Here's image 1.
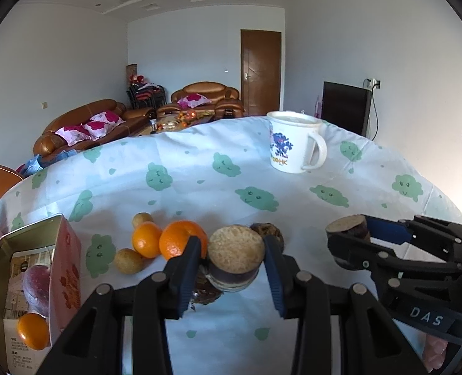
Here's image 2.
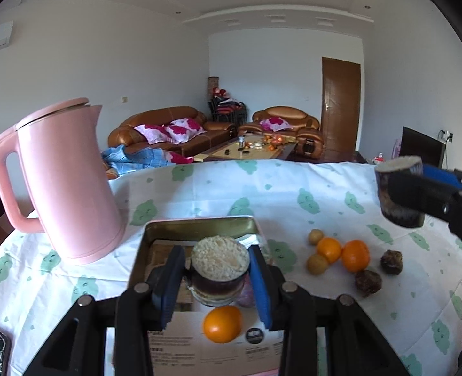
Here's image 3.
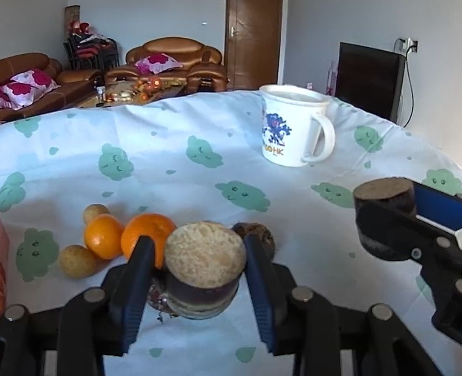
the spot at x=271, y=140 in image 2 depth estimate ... 7 ft
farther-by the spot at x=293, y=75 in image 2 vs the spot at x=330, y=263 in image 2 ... 11 ft
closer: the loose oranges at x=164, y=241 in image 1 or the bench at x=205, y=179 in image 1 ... the loose oranges
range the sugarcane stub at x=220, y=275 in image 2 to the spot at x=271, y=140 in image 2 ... 7 ft
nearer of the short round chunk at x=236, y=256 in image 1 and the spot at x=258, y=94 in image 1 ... the short round chunk at x=236, y=256 in image 1
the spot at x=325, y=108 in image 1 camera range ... 5 ft
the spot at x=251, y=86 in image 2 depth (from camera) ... 13 ft
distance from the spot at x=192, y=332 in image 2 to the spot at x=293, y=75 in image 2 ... 15 ft
